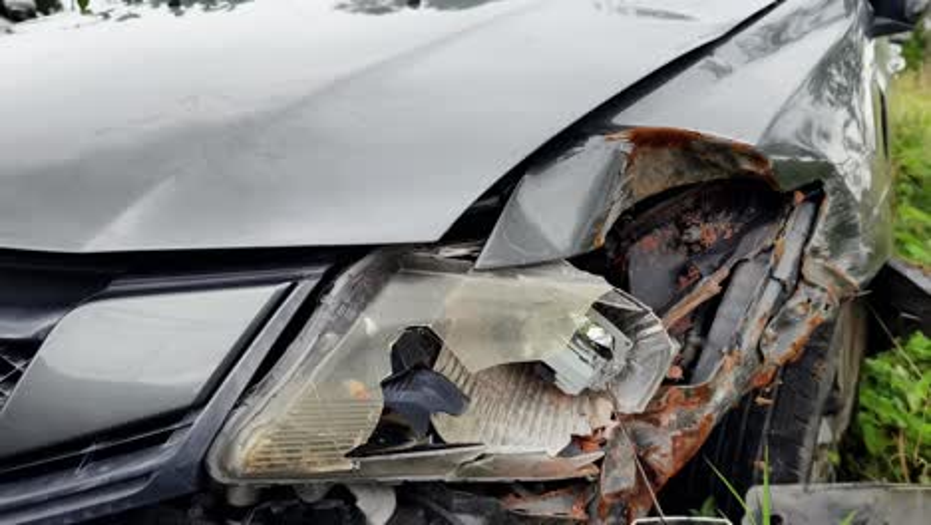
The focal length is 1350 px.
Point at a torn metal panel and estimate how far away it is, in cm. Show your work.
Location: (713, 394)
Endpoints: (605, 518), (808, 207)
Apparent size = √((808 - 605)² + (518 - 207)²) = 371 px
True size ≈ 47.0 cm
Distance from the camera = focal length · true size / apparent size = 1350 · 47.0 / 371 = 171.0 cm
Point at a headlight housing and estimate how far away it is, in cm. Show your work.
Location: (464, 362)
Endpoints: (221, 434), (659, 323)
Apparent size = √((659 - 221)² + (434 - 323)²) = 452 px
True size ≈ 51.4 cm
Distance from the camera = focal length · true size / apparent size = 1350 · 51.4 / 452 = 153.5 cm
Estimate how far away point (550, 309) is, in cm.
156.2
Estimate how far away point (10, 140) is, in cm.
163.8
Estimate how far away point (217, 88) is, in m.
1.701
